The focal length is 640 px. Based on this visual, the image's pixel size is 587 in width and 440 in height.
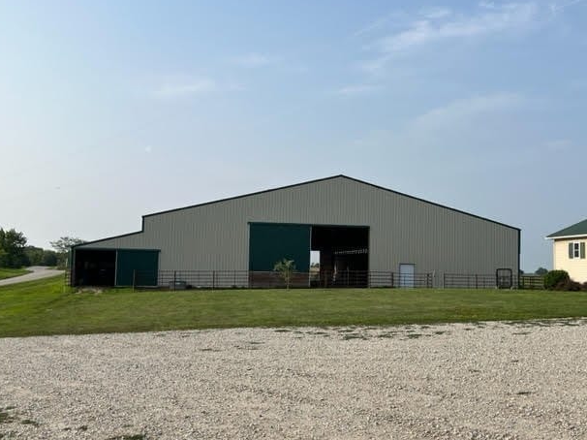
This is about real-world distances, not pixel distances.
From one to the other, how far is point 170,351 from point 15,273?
68.9m

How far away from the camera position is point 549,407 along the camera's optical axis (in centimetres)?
719

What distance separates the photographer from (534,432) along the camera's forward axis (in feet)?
20.5

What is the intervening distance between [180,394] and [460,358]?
4.83 metres

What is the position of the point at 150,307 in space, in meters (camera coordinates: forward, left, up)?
(23.29, 5.17, -3.18)

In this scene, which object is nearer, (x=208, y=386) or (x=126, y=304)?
(x=208, y=386)

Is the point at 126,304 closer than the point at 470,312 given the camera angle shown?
No

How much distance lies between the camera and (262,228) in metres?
37.2

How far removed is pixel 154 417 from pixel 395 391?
3073 mm

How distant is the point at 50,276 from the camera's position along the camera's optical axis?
211 ft

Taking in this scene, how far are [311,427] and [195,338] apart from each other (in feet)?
26.3

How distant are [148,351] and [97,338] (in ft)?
9.43

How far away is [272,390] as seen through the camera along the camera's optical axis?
8.50 m

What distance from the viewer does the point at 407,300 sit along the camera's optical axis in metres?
23.7

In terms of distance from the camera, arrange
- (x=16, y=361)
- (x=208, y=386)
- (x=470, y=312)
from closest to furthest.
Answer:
1. (x=208, y=386)
2. (x=16, y=361)
3. (x=470, y=312)

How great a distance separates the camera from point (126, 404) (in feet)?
25.7

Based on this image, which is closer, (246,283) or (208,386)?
(208,386)

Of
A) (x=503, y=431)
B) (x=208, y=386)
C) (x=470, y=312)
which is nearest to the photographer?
(x=503, y=431)

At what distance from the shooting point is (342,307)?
21486mm

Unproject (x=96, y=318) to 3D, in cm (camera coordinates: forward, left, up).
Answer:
(2011, 616, -307)

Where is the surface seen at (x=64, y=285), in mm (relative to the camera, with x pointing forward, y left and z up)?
(37971, 13503, -3858)

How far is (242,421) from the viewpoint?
6949 mm

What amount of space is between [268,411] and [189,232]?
29.7 metres
